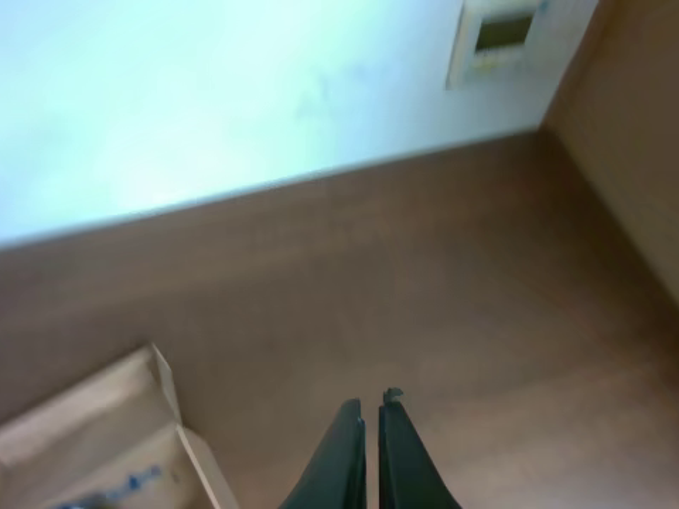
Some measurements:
(1) how far away is the box near x=67, y=433 from the camera in this shot
Solution: About 55.6 centimetres
(2) Would the point at x=303, y=453 be more than 84 centimetres from the camera in this shot?
Solution: Nope
(3) how far away is the point at x=454, y=218 from the camera in this shot
Solution: About 72.6 centimetres
(4) Which of the two, the point at x=41, y=58 or the point at x=91, y=255, is further from the camera?
Solution: The point at x=91, y=255
(5) I'm wondering how far the box near x=67, y=433 is from the point at x=590, y=376.
Solution: About 65.3 centimetres
(6) What's the z-distance of the point at x=590, y=376 from the camera?
Solution: About 58.7 centimetres
(7) Find the depth of the point at x=409, y=366.
Solution: About 60.0 centimetres
